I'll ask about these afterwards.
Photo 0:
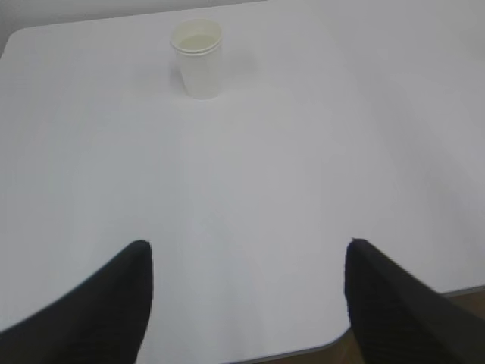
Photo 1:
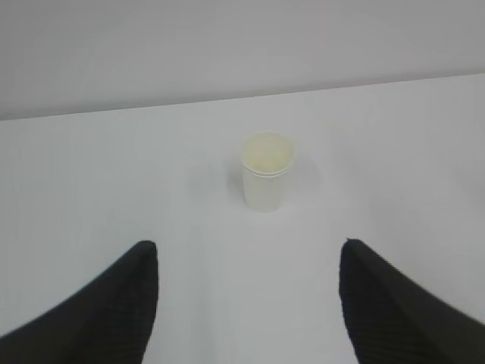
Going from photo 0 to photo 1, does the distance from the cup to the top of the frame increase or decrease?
increase
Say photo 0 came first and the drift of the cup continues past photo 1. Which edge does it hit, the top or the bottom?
the bottom
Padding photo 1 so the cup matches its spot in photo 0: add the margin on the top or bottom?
bottom
